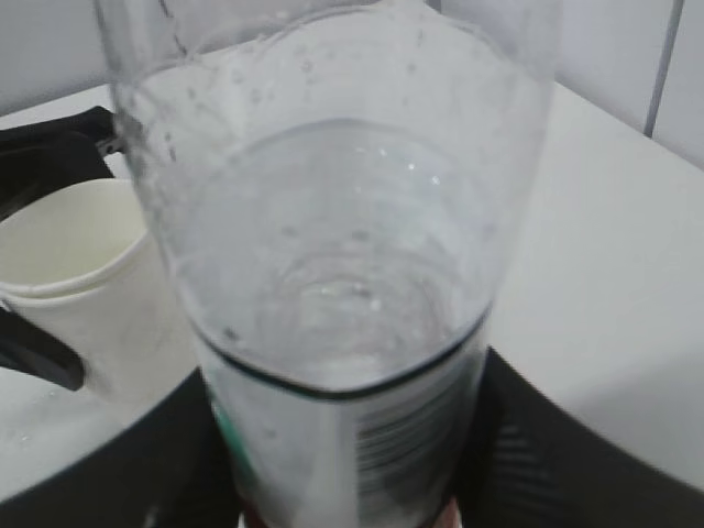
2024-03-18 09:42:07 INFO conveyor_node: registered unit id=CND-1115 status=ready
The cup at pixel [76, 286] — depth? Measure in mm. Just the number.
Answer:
204
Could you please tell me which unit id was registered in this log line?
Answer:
CND-1115
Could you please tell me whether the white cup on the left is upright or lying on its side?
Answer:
The white cup on the left is standing upright.
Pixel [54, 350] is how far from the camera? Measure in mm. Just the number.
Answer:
219
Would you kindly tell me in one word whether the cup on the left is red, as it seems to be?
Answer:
White
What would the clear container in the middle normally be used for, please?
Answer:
Holding drinks
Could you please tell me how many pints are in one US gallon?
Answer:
There are eight pints in one US gallon.
